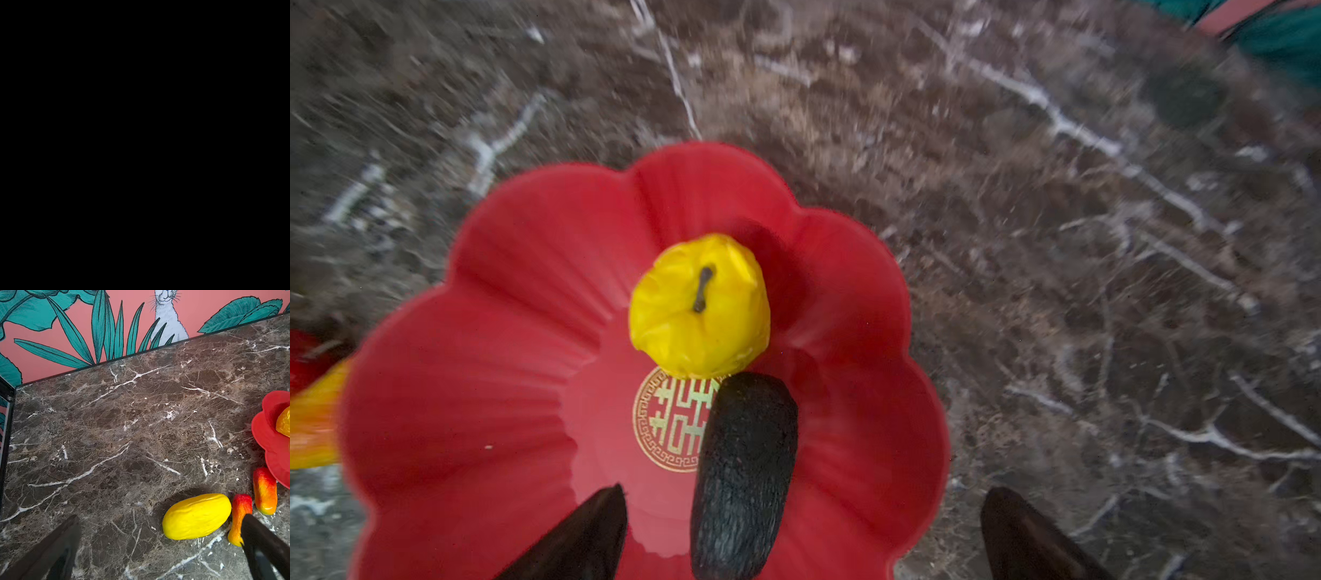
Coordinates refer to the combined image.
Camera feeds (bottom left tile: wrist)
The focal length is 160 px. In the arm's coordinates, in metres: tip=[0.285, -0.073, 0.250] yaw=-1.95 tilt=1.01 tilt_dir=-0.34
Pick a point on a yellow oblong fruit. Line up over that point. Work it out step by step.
Yellow oblong fruit: at (196, 516)
Going straight down, the gripper lands at: (166, 531)
Gap right in the picture: about 0.050 m
Gap up in the picture: about 0.019 m
Picture right, in the arm's axes = (cos(yaw), sin(yaw)) = (cos(-1.95), sin(-1.95)) = (-0.370, -0.929)
Picture up, in the arm's axes = (-sin(yaw), cos(yaw)) = (0.929, -0.370)
Move = gap right * picture right + gap up * picture up = 0.050 * (-0.370, -0.929) + 0.019 * (0.929, -0.370) = (-0.001, -0.053) m
New position = tip + move = (0.285, -0.073) + (-0.001, -0.053) = (0.284, -0.126) m
Distance to move = sqrt((-0.001)^2 + (-0.053)^2) = 0.053 m
Lined up to begin with (within 0.02 m)? 0.053 >= 0.02, so no
